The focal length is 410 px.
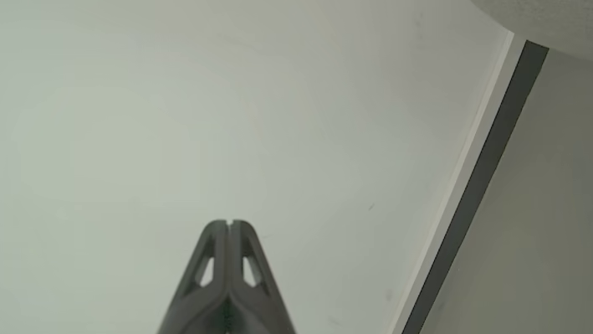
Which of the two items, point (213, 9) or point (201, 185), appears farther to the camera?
point (201, 185)

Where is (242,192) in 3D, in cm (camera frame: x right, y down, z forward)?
(-9.2, 4.4, 69.2)

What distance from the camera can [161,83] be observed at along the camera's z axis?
59.2cm

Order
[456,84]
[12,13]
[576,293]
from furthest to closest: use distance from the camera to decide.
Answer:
1. [456,84]
2. [576,293]
3. [12,13]

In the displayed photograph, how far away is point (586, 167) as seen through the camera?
604mm

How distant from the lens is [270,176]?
68.9 centimetres

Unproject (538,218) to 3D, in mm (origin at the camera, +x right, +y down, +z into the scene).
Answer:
(362, 80, 666)

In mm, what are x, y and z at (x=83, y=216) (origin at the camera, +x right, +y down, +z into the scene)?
(-362, 82, 651)

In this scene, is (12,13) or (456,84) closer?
(12,13)

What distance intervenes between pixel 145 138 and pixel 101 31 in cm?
16.2

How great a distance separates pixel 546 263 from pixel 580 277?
5.8 centimetres

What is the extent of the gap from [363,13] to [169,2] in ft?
0.880

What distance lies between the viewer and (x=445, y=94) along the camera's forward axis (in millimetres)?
690

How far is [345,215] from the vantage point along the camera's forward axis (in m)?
0.751

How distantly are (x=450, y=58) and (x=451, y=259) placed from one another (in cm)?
38.6

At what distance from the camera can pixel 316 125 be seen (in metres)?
0.668

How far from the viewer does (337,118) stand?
67.0 cm

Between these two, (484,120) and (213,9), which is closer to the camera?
(213,9)

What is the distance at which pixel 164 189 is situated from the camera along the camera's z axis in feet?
2.169

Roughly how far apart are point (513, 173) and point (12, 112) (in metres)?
0.794

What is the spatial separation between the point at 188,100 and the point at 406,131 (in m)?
0.353

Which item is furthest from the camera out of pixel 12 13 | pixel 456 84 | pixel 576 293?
pixel 456 84

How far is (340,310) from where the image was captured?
0.848m
